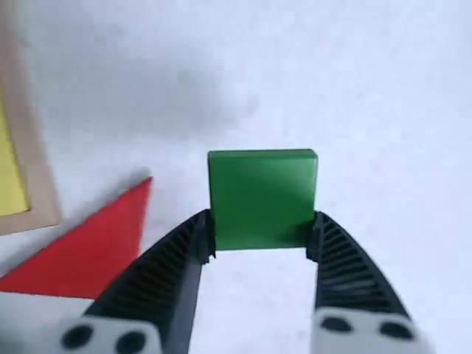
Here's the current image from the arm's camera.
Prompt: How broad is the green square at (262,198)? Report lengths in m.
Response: It's about 0.037 meters across.

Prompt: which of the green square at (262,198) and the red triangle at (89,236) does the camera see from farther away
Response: I'd go with the red triangle.

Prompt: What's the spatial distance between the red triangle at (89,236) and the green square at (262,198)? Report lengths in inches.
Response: They're about 3.7 inches apart.

